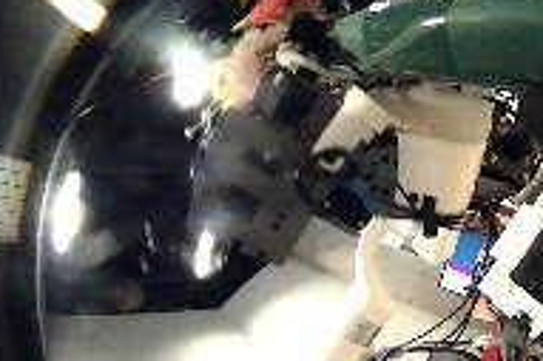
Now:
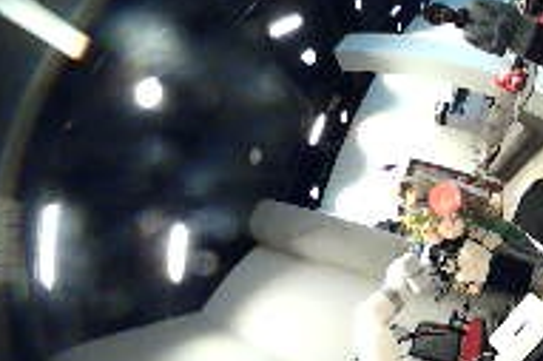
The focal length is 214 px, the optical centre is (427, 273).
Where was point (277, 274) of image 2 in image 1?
[300, 283]
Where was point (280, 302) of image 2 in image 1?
[299, 311]
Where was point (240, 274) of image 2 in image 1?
[263, 278]
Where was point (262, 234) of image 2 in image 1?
[289, 244]
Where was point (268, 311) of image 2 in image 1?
[287, 318]
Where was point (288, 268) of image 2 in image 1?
[312, 279]
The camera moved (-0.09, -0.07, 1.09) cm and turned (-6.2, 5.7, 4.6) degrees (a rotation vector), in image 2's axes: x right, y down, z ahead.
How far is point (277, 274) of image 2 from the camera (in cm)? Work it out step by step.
Match in image 1: (300, 283)
Lens distortion: too large to triangulate
Depth ≈ 246.2 cm
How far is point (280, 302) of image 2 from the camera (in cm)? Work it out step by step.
Match in image 1: (299, 311)
Lens distortion: too large to triangulate
Depth ≈ 216.0 cm
